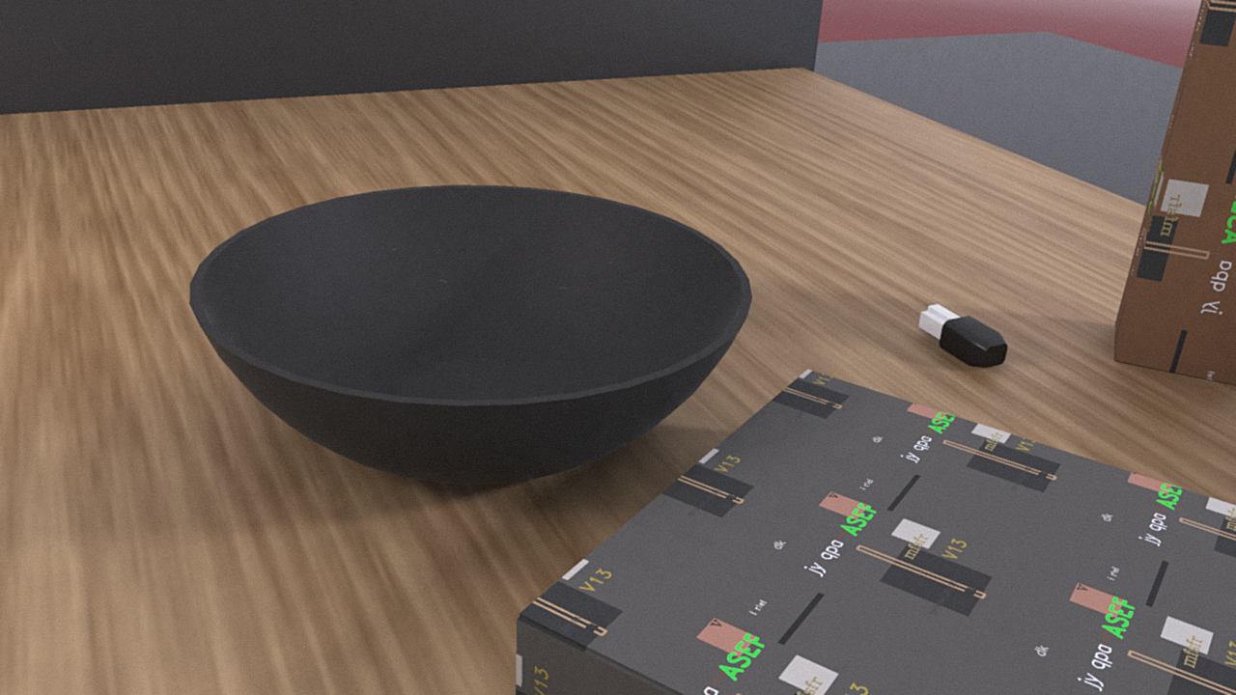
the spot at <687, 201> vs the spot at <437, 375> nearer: The spot at <437, 375>.
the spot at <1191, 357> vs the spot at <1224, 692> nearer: The spot at <1224, 692>.
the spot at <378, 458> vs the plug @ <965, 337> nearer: The spot at <378, 458>.
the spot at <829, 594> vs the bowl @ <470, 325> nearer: The spot at <829, 594>.
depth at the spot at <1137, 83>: 499.4 cm.
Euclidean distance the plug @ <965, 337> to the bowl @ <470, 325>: 19.1 cm.
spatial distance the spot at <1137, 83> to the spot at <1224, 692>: 534.2 cm.
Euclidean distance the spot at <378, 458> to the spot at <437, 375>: 9.5 cm.
